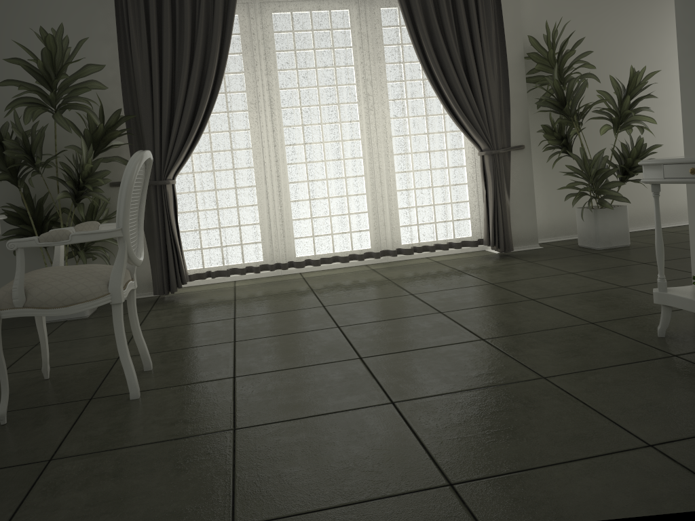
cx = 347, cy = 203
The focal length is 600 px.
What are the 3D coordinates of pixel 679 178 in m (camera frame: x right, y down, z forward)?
(1.37, -0.10, 2.47)

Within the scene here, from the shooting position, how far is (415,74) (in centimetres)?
530

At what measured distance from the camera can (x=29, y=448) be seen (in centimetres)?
214

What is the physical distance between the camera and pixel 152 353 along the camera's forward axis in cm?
324

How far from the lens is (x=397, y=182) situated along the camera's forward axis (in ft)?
17.4

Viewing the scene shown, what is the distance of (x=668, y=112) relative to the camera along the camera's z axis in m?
6.16

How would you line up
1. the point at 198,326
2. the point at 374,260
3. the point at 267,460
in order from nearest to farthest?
the point at 267,460 → the point at 198,326 → the point at 374,260

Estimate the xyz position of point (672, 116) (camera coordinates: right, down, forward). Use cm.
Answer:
(335, -90, 617)

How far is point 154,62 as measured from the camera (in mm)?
4671

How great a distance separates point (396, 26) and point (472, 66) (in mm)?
745

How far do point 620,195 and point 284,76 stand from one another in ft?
9.78

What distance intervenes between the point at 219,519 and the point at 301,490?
0.23m

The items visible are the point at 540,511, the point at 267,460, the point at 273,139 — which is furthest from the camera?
the point at 273,139

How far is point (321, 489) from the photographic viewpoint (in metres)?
1.67

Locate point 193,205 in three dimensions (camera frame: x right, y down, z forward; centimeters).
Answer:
(-128, 2, 497)

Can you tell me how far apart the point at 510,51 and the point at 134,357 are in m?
4.14

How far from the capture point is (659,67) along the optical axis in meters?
6.12

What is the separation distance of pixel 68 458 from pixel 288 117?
3462mm

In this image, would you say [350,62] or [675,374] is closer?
[675,374]

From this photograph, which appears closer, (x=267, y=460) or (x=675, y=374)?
(x=267, y=460)

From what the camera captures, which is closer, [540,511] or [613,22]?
[540,511]

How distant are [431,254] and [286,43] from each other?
7.69ft

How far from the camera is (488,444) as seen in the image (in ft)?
6.06
